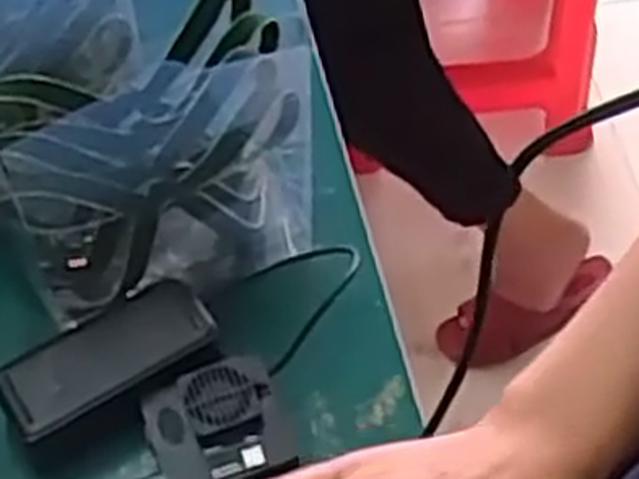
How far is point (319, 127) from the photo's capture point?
76.3 cm

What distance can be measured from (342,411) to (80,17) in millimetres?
285

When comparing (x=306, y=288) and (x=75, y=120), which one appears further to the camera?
(x=306, y=288)

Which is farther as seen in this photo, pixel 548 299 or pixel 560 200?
pixel 560 200

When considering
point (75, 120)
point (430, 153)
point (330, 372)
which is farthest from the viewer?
point (430, 153)

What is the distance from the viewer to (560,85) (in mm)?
1638

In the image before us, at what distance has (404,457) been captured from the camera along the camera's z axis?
453 millimetres

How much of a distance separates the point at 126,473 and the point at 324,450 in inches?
4.74

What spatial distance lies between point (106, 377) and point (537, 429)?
1.020 feet

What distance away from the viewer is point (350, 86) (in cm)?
142.0

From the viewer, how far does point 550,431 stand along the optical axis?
0.45 meters

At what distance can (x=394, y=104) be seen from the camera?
1.44 meters

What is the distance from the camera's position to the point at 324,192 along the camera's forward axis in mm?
795

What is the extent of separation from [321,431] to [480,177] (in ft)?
2.62

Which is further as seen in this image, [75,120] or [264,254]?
[264,254]

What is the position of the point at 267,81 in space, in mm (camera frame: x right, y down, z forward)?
(-29, -88, 654)

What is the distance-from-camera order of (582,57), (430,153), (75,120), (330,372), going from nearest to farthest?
(75,120), (330,372), (430,153), (582,57)

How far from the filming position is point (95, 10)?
69.0 centimetres

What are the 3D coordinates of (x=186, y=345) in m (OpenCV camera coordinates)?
(-0.079, 0.063, 0.698)

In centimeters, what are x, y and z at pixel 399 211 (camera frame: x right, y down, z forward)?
(11.0, -3.8, 163.6)

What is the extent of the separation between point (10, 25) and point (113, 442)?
255 mm

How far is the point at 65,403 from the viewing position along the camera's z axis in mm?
670

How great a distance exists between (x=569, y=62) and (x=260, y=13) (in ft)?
3.29
